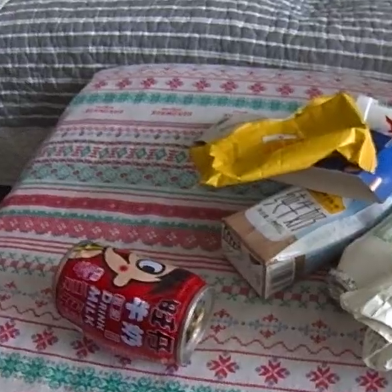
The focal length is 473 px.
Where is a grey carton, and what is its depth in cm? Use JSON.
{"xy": [299, 239], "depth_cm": 30.9}
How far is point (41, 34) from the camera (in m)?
0.536
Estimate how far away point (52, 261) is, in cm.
33.5
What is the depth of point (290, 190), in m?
0.335
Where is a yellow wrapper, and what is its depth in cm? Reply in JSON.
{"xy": [285, 142], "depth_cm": 32.5}
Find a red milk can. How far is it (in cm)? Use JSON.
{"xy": [132, 303], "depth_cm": 25.6}
